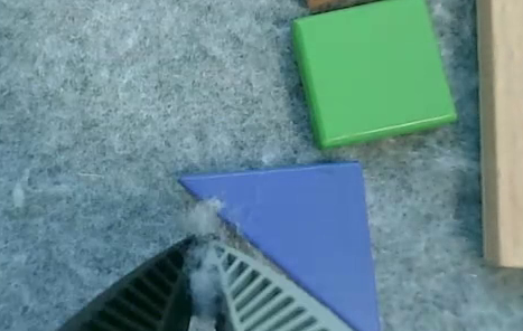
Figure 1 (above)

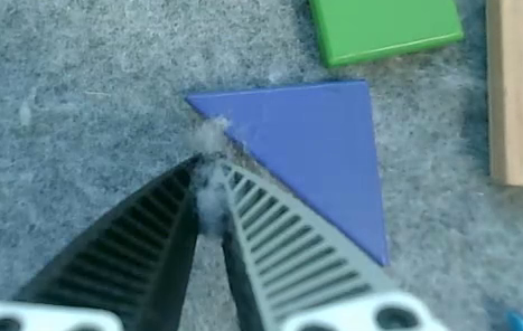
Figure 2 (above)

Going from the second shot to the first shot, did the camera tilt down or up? up
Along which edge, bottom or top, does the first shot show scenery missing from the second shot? top
